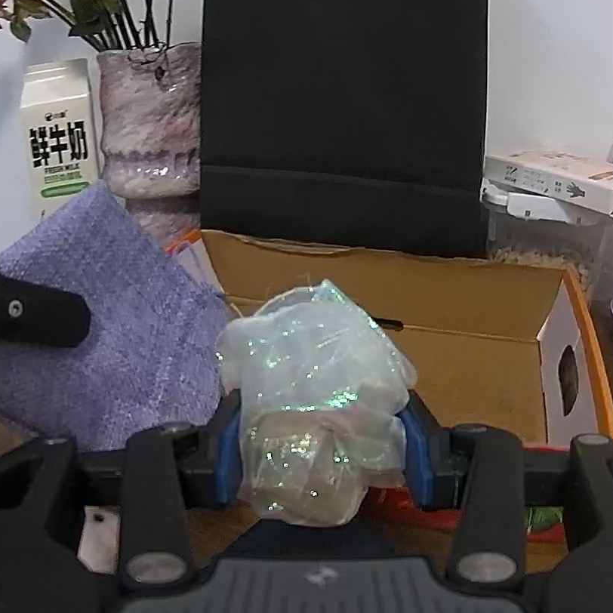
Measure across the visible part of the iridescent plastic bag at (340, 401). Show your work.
Physical span: about 3.8 cm
Endpoints: (240, 418), (408, 390)
Span in the image = sqrt((408 - 240)^2 + (418 - 390)^2) = 170 px
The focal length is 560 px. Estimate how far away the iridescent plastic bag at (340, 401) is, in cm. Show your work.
Distance = focal length * physical span / span in the image = 560 * 3.8 / 170 = 12.5 cm
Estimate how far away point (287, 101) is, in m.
0.460
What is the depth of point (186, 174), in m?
0.519
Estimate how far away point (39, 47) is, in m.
0.646
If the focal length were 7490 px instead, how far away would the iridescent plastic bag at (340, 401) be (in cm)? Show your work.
Distance = focal length * physical span / span in the image = 7490 * 3.8 / 170 = 167.4 cm
